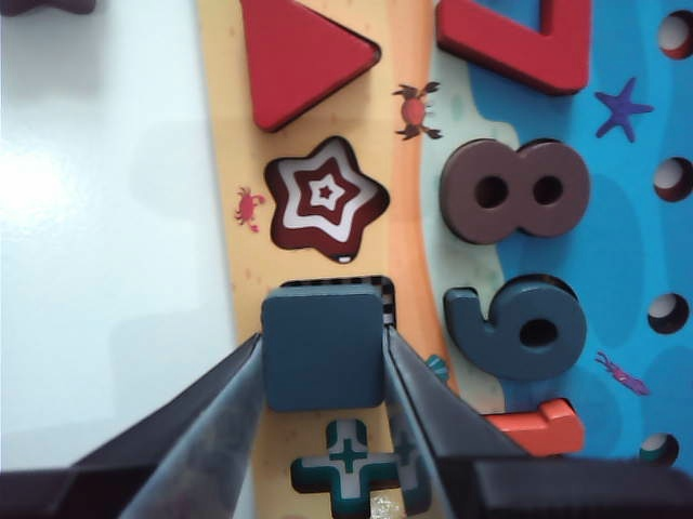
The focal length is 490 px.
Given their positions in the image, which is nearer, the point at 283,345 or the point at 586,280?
the point at 283,345

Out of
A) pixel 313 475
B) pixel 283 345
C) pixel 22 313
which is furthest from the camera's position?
pixel 313 475

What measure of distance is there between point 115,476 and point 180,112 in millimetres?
111

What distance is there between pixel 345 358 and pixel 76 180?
0.293 ft

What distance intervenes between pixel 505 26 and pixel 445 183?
1.67 inches

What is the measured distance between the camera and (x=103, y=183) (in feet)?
0.452

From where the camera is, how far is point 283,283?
14.6 centimetres

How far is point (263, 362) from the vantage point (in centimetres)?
11.8

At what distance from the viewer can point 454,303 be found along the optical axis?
14.2 cm

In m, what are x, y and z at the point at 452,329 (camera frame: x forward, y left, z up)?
(0.144, -0.029, -0.021)

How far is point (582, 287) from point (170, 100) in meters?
0.129

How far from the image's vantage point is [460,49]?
13.1 cm

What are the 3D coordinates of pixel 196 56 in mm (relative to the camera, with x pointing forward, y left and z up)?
(137, 43, 56)

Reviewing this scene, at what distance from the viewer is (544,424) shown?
0.149 metres

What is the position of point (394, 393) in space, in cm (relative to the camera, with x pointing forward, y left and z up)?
(9.3, -0.8, -2.5)

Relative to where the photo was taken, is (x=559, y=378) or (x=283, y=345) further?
(x=559, y=378)

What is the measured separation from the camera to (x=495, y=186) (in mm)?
139

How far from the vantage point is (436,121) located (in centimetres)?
13.8

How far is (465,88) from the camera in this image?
0.447ft

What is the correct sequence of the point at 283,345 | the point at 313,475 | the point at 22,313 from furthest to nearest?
1. the point at 313,475
2. the point at 22,313
3. the point at 283,345

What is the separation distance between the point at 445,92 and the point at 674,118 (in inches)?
2.50

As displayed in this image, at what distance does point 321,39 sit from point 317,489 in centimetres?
13.6
